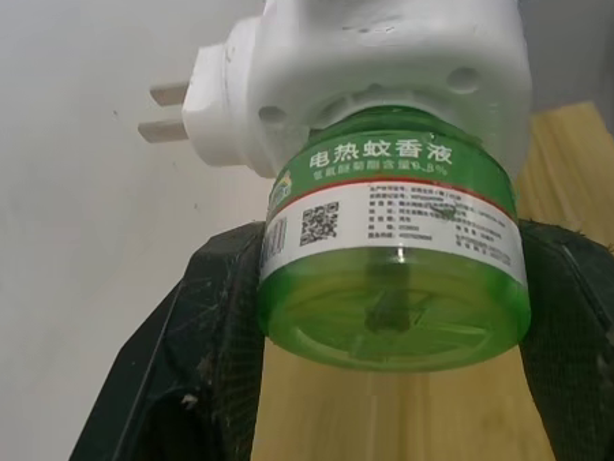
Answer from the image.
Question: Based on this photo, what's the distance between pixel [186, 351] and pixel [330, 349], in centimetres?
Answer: ~2.9 centimetres

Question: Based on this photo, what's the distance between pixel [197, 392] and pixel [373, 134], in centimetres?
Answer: ~4.2 centimetres

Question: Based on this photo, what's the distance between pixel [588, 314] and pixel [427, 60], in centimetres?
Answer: ~4.4 centimetres

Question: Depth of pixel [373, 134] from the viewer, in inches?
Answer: ~3.1 inches

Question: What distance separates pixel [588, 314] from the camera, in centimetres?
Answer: ~6.5 centimetres

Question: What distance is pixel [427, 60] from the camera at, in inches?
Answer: ~3.2 inches

